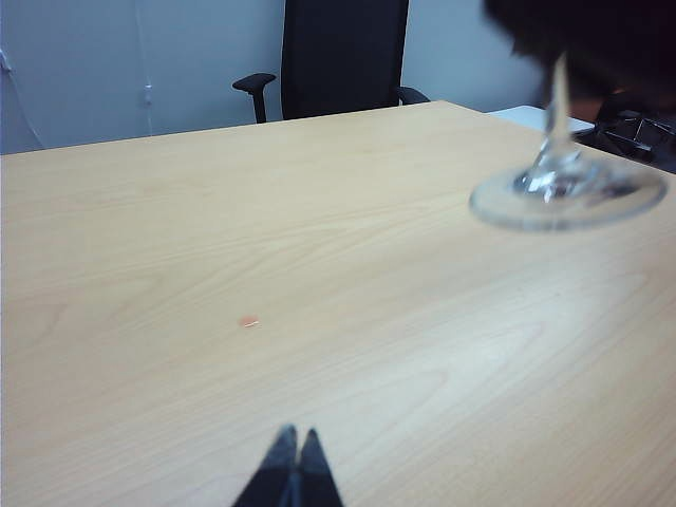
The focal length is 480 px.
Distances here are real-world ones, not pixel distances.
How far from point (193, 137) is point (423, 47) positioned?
1822 millimetres

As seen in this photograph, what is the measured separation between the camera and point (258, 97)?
1732mm

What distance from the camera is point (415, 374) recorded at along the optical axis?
0.318m

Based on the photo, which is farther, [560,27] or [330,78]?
[330,78]

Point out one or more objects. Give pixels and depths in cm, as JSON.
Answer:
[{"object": "table", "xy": [264, 244], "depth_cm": 45.3}]

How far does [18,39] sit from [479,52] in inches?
77.39

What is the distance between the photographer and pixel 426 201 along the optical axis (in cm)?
55.7

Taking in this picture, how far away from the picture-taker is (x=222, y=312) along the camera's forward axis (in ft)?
1.191

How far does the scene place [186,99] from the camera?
6.012ft

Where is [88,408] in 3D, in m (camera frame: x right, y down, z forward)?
(-0.151, 0.090, 0.281)

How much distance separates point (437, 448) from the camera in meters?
0.270

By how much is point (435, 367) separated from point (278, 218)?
0.813 ft

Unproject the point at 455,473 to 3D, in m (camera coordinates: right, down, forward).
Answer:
(0.058, 0.117, 0.258)

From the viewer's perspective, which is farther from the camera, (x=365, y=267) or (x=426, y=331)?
(x=365, y=267)

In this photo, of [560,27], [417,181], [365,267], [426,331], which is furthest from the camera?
[417,181]

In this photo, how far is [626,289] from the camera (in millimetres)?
418

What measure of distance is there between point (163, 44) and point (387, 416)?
1783 mm

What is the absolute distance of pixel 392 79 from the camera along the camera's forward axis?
5.862ft
